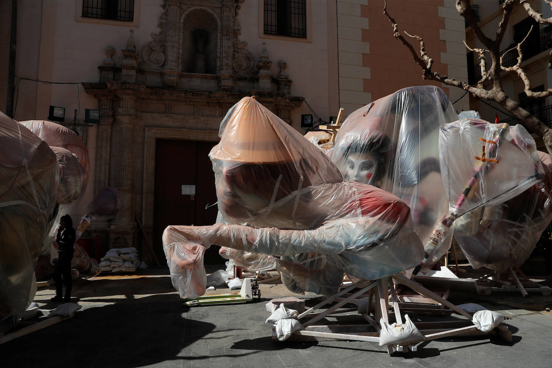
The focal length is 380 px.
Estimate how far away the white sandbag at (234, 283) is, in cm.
726.6
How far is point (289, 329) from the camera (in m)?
3.971
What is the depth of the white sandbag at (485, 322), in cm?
405.5
